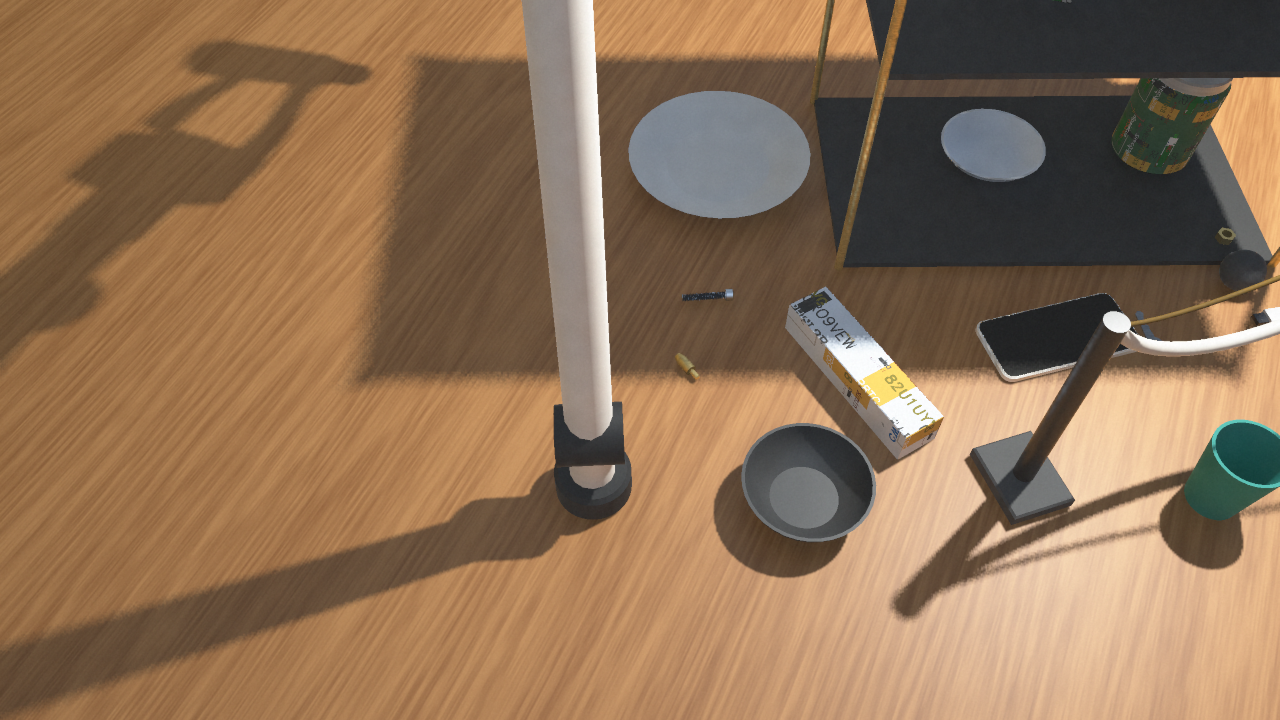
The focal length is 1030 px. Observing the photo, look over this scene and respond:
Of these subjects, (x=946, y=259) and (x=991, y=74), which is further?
(x=946, y=259)

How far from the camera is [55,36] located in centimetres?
132.0

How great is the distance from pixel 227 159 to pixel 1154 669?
1.078 m

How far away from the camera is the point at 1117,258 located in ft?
3.571

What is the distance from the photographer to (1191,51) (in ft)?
2.947

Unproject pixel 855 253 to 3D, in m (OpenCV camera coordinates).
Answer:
(0.229, -0.113, 1.094)

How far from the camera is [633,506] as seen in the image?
0.931 m

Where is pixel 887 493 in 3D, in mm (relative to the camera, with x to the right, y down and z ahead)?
(225, 121, 937)

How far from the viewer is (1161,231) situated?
43.71 inches

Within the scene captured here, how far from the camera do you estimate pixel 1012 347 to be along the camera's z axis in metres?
1.021

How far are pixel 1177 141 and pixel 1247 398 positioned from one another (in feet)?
0.975

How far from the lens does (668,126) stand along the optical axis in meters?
1.200

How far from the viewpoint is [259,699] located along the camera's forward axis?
0.833 m

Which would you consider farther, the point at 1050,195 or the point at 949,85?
the point at 949,85

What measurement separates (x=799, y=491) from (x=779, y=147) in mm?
440

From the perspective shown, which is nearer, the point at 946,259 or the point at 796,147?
the point at 946,259

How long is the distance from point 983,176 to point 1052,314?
0.179 m
